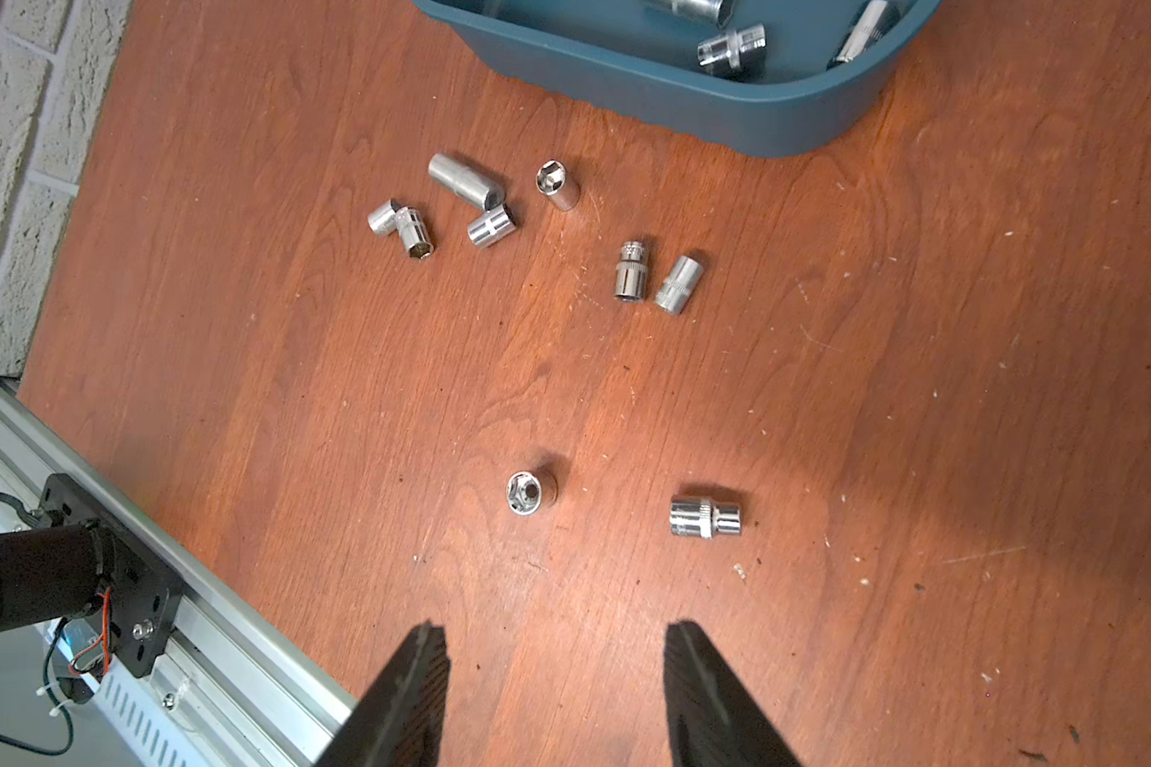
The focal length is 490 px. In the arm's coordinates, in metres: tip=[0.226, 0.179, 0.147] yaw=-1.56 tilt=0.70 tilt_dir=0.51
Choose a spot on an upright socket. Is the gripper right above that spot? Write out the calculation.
Upright socket: pixel (531, 490)
Where the gripper would land: (681, 540)
Offset right in the picture ≈ -0.072 m
Offset up in the picture ≈ 0.019 m
Picture right, in the arm's axes = (cos(yaw), sin(yaw)) = (cos(-1.56), sin(-1.56)) = (0.011, -1.000)
Picture up, in the arm's axes = (-sin(yaw), cos(yaw)) = (1.000, 0.011)
Move = offset right * picture right + offset up * picture up = -0.072 * (0.011, -1.000) + 0.019 * (1.000, 0.011) = (0.018, 0.072) m
New position = tip + move = (0.226, 0.179) + (0.018, 0.072) = (0.244, 0.251) m
Length of the move = sqrt(0.018^2 + 0.072^2) = 0.074 m
Lined up (within 0.02 m)? 0.074 >= 0.02, so no
